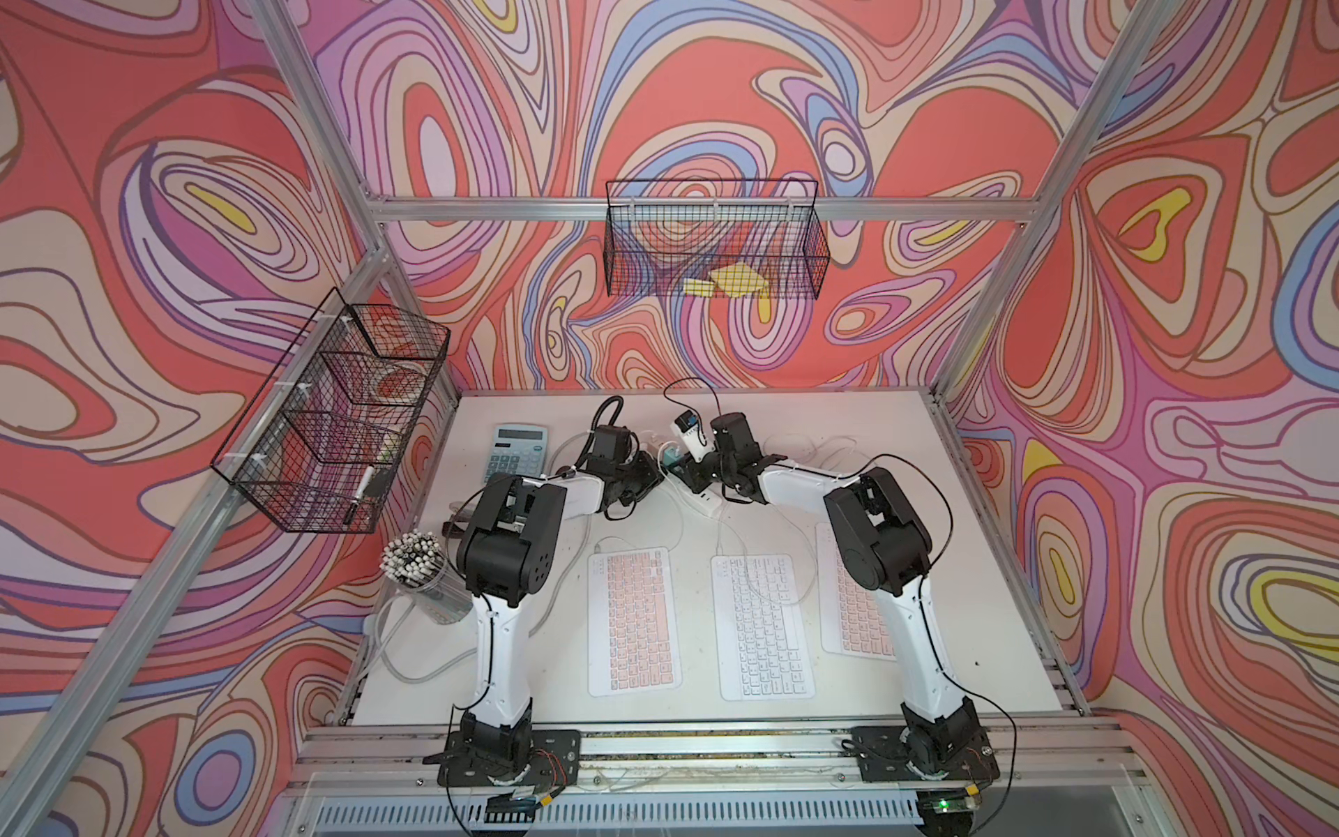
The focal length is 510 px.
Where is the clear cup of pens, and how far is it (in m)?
(413, 560), 0.752 m
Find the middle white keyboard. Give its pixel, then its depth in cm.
(763, 654), 84.3 cm
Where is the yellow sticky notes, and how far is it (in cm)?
(737, 280), 92.8 cm
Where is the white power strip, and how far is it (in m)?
(709, 500), 1.013 m
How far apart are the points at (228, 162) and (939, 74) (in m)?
1.005
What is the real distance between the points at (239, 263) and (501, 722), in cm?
67.7
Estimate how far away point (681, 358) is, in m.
1.205
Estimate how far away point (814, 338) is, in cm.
116.5
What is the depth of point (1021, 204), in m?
0.915
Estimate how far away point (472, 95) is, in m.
0.799
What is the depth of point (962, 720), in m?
0.660
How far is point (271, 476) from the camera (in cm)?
66.9
